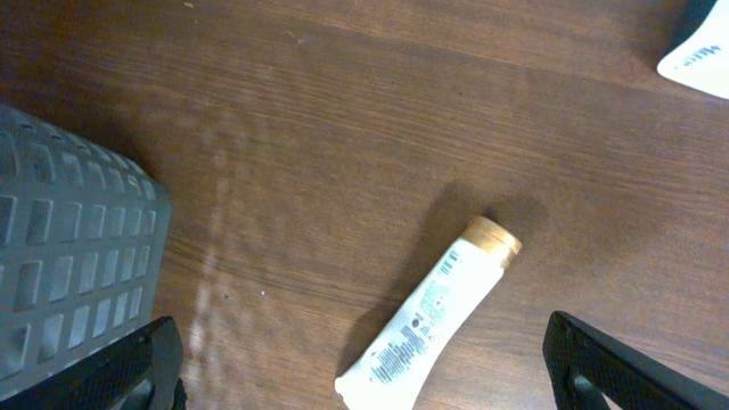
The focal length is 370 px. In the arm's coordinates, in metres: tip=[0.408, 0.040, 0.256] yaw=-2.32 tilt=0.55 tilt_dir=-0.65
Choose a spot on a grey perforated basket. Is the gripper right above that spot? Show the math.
Grey perforated basket: at (84, 206)
Where the gripper would land: (379, 265)
Gap right in the image ~ -0.187 m
Gap up in the image ~ 0.044 m
Image right, in the arm's axes = (cos(yaw), sin(yaw)) = (cos(-2.32), sin(-2.32)) = (-0.681, -0.732)
Image up, in the arm's axes = (-sin(yaw), cos(yaw)) = (0.732, -0.681)
Move = gap right * image right + gap up * image up = -0.187 * (-0.681, -0.732) + 0.044 * (0.732, -0.681) = (0.160, 0.107) m
Goal = tip + move = (0.408, 0.040) + (0.160, 0.107) = (0.568, 0.147) m
Length of the move = sqrt(0.160**2 + 0.107**2) = 0.192 m
Lined up (within 0.02 m)? 0.192 >= 0.02, so no
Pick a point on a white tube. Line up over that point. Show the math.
White tube: at (381, 383)
Where the gripper would land: (379, 265)
Gap right in the image ~ 0.002 m
Gap up in the image ~ -0.096 m
Image right, in the arm's axes = (cos(yaw), sin(yaw)) = (cos(-2.32), sin(-2.32)) = (-0.681, -0.732)
Image up, in the arm's axes = (-sin(yaw), cos(yaw)) = (0.732, -0.681)
Move = gap right * image right + gap up * image up = 0.002 * (-0.681, -0.732) + (-0.096) * (0.732, -0.681) = (-0.072, 0.064) m
Goal = tip + move = (0.408, 0.040) + (-0.072, 0.064) = (0.336, 0.104) m
Length of the move = sqrt((-0.072)**2 + 0.064**2) = 0.096 m
Lined up before moving (within 0.02 m)? 0.096 >= 0.02, so no
